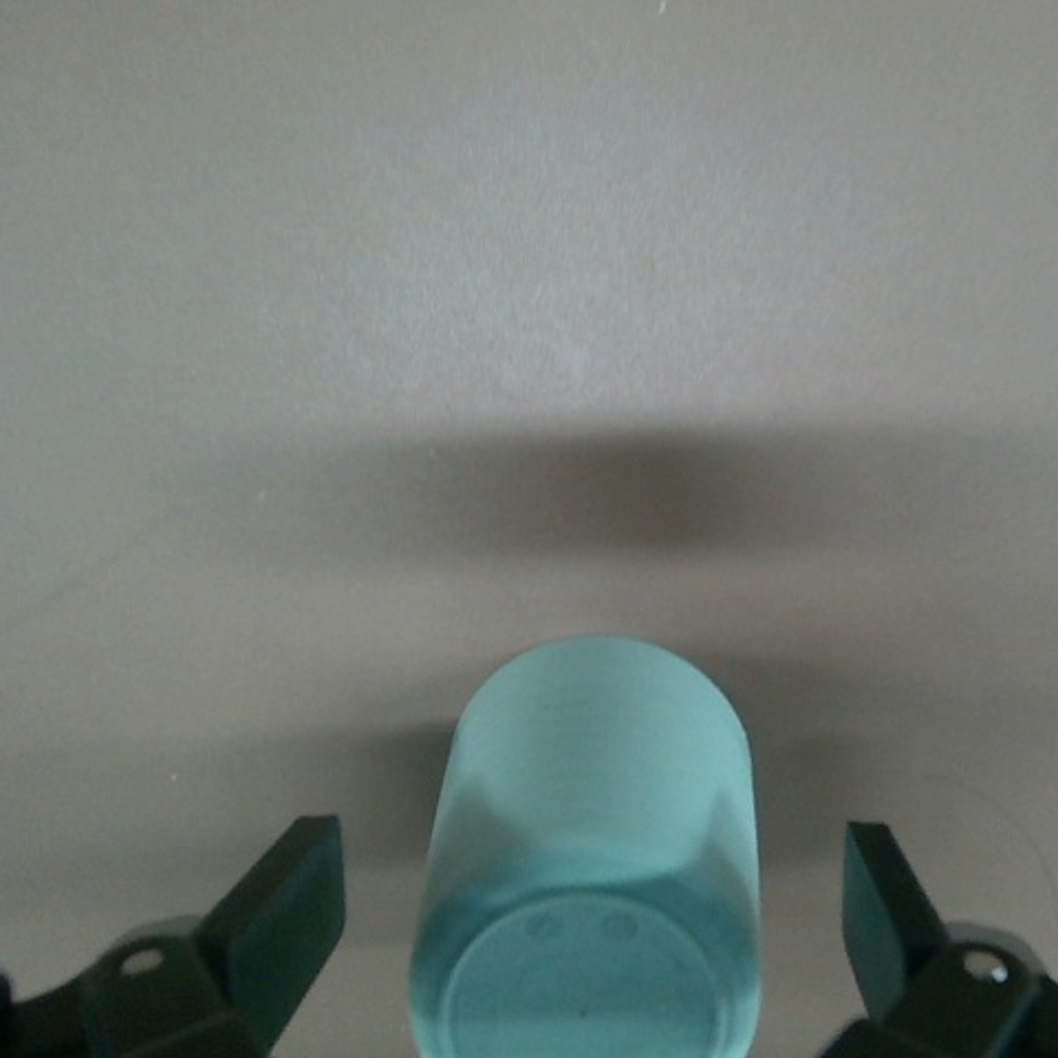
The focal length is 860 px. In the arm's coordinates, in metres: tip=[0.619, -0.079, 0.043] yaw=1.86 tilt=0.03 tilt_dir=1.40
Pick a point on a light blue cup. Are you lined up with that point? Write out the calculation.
Light blue cup: pixel (591, 902)
Going straight down, the gripper lands at: (601, 842)
Offset right in the picture ≈ 0.000 m
Offset up in the picture ≈ 0.009 m (measured parallel to the ground, though from here the point appears below the landing spot)
Picture right, in the arm's axes = (cos(yaw), sin(yaw)) = (cos(1.86), sin(1.86)) = (-0.285, 0.958)
Picture up, in the arm's axes = (-sin(yaw), cos(yaw)) = (-0.958, -0.285)
Move = offset right * picture right + offset up * picture up = 0.000 * (-0.285, 0.958) + 0.009 * (-0.958, -0.285) = (-0.009, -0.003) m
Goal = tip + move = (0.619, -0.079) + (-0.009, -0.003) = (0.610, -0.082) m
Distance to move = sqrt((-0.009)^2 + (-0.003)^2) = 0.009 m
Lined up (within 0.02 m)? 0.009 < 0.02, so yes
